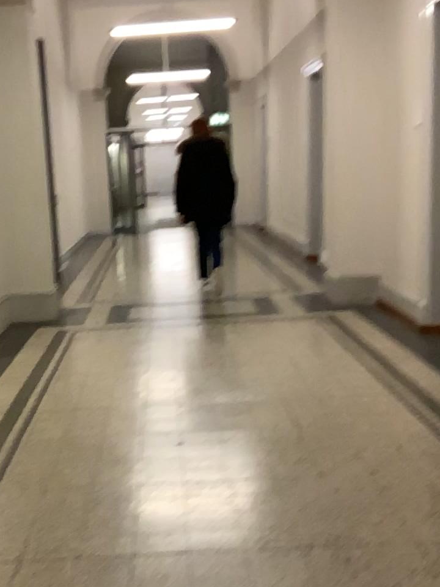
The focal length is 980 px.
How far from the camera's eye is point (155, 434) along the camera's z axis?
4831 millimetres

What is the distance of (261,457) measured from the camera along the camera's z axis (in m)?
4.42

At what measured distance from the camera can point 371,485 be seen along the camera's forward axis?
13.1 ft

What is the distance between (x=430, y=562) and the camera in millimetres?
3211

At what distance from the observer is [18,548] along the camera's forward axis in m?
3.41
